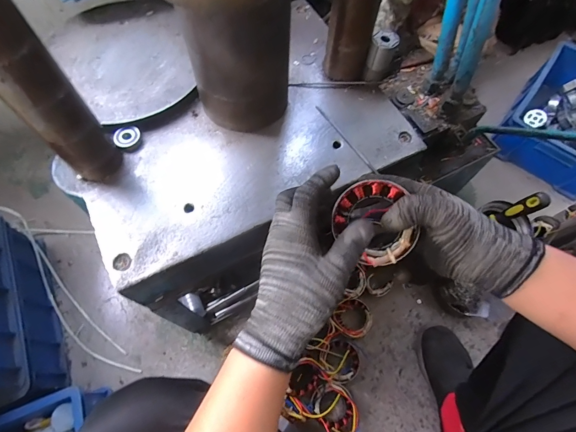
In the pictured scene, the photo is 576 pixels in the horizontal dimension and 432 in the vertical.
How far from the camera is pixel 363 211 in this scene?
408 mm

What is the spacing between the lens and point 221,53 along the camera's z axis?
37.0 cm

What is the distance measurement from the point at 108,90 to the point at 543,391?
730 mm

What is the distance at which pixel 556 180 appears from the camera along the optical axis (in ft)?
3.172

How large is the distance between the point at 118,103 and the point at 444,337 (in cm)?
77.5

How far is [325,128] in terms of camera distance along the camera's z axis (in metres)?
0.499

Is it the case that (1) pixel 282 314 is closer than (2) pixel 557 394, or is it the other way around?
(1) pixel 282 314

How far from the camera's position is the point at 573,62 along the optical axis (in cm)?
106.1

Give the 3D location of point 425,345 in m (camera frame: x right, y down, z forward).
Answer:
(0.308, 0.291, 0.755)

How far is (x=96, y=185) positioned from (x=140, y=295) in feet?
0.526

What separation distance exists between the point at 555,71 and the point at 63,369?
162.6 centimetres

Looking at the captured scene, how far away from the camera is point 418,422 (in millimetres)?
725

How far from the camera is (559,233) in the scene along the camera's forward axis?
30.35 inches

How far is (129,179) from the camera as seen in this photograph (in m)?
0.458

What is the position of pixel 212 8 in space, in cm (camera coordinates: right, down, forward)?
(-7.2, -19.8, 32.0)

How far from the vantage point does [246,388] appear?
27.5 centimetres

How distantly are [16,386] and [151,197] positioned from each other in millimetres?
481

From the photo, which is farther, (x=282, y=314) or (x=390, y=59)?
(x=390, y=59)

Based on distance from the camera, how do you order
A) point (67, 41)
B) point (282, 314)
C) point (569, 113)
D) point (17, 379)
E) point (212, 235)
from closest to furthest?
point (282, 314), point (212, 235), point (67, 41), point (17, 379), point (569, 113)

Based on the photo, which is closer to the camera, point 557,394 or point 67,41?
point 557,394

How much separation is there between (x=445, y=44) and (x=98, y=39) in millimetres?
565

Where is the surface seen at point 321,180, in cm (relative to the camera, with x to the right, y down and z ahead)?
(3.2, -3.3, 31.9)

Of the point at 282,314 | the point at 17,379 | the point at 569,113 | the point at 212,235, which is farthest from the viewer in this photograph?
the point at 569,113
